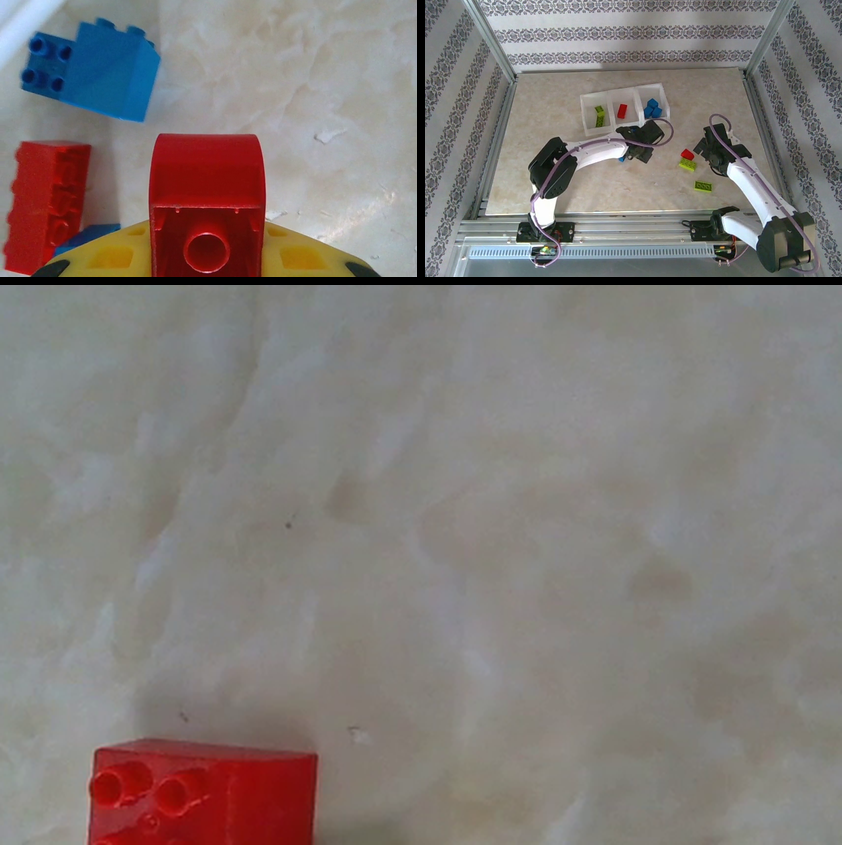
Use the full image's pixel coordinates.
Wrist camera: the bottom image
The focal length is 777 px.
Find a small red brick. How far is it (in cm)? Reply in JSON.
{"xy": [203, 816], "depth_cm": 17.3}
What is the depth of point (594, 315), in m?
0.185
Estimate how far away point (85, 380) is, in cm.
20.4
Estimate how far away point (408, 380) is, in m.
0.191
